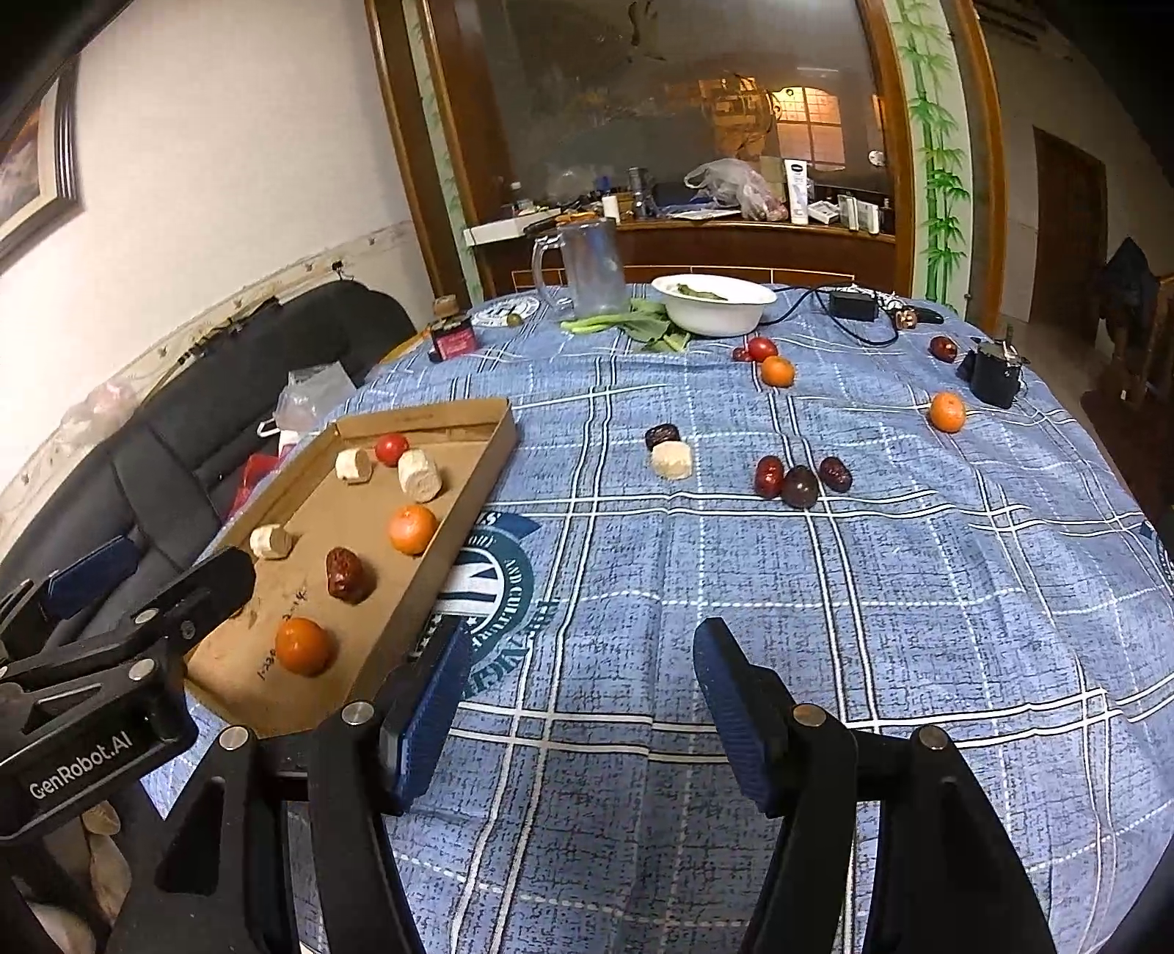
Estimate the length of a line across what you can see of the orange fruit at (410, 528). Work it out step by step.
Actual span ≈ 3.3 cm
Edge pixels: (398, 550), (424, 506)
Span in the image = √((424 - 398)² + (550 - 506)²) = 51 px
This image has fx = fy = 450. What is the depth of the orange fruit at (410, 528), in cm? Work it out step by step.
Distance from the camera = focal length · actual span / span in the image = 450 · 3.3 / 51 = 29.1 cm
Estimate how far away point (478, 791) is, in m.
0.164
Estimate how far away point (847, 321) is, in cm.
49.8
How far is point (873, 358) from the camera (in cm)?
41.5
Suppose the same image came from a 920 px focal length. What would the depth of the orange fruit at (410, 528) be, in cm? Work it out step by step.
Distance from the camera = focal length · actual span / span in the image = 920 · 3.3 / 51 = 59.5 cm
